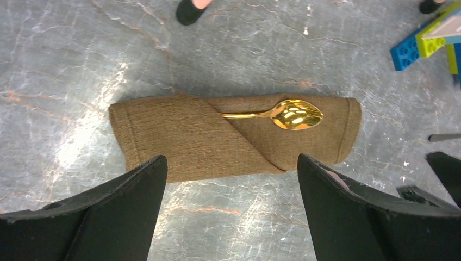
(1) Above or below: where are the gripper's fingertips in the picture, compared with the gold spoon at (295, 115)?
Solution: below
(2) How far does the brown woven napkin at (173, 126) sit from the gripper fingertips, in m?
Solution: 0.077 metres
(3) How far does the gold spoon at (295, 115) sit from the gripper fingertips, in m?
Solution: 0.119 metres
